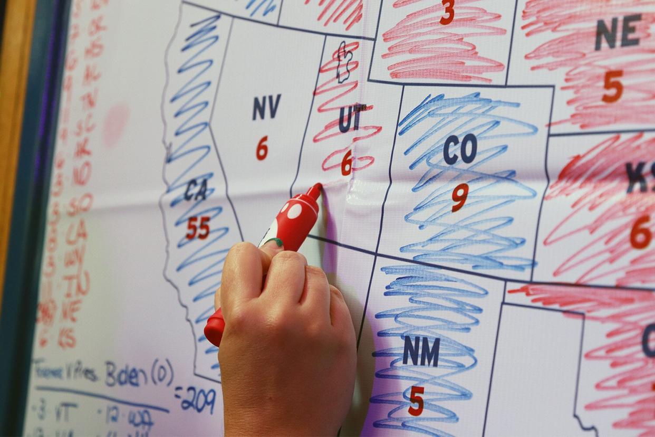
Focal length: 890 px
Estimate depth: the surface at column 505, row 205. Looks like 48.9 centimetres.
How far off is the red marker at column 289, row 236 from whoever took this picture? About 53.6 centimetres from the camera.
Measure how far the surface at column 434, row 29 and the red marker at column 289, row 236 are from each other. Somewhere around 15.1 centimetres.
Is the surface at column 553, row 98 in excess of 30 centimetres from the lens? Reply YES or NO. YES
